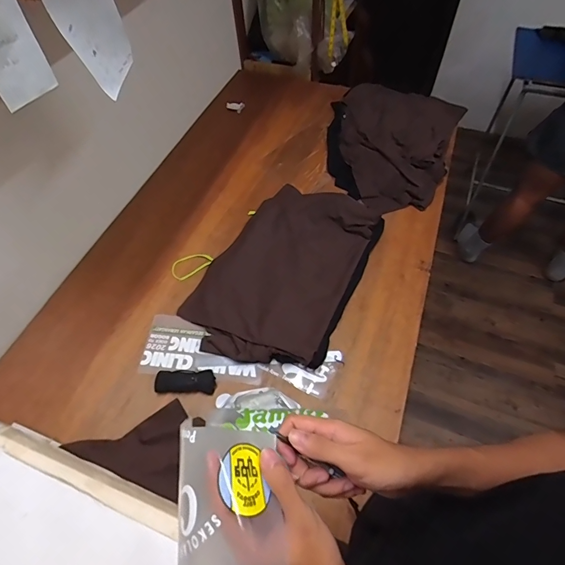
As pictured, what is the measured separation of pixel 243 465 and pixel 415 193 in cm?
97.2

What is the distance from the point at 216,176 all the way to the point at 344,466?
1034 mm

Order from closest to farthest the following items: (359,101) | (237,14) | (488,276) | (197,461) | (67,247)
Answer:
1. (197,461)
2. (67,247)
3. (359,101)
4. (237,14)
5. (488,276)

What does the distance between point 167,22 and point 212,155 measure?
0.56 meters

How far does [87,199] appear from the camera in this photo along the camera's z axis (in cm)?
105.1

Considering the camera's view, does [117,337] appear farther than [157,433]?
Yes

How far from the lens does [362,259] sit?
976 mm

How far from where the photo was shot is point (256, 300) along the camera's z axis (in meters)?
0.90

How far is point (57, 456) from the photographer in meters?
0.59

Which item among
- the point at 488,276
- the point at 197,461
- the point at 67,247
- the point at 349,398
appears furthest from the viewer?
the point at 488,276

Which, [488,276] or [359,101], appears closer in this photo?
[359,101]

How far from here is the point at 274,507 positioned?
0.999ft

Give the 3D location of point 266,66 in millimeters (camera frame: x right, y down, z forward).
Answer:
(-64, -876, 1484)

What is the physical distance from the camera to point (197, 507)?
0.937 ft

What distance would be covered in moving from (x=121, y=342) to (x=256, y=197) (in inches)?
21.93

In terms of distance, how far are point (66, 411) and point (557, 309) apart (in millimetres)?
2180

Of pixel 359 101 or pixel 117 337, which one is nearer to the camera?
pixel 117 337

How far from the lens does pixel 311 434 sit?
336 mm

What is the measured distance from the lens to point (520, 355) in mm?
1711

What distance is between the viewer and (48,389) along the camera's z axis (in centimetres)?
82.1

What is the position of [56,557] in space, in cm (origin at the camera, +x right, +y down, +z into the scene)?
(-31.6, 38.5, 51.1)

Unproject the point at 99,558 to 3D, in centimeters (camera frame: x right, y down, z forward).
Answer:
(-25.8, 38.9, 51.4)

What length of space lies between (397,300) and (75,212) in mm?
915
